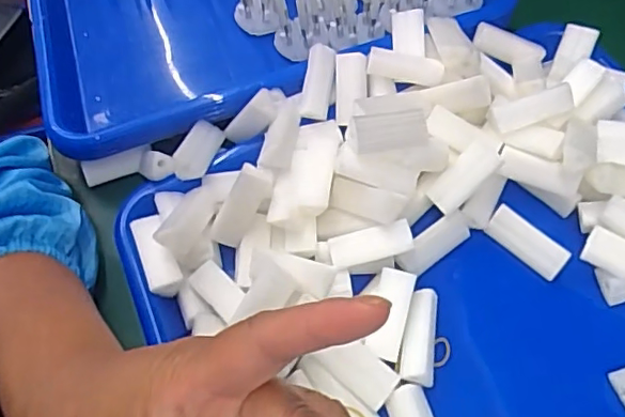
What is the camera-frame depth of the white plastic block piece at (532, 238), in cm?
34.3
